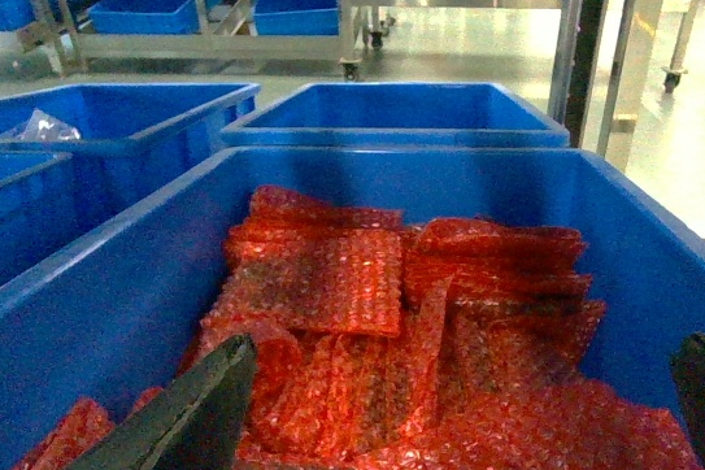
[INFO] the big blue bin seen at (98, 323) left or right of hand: left
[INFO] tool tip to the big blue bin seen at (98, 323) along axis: 5.4 in
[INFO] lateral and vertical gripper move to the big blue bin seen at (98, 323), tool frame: left: 7.2 in / down: 4.5 in
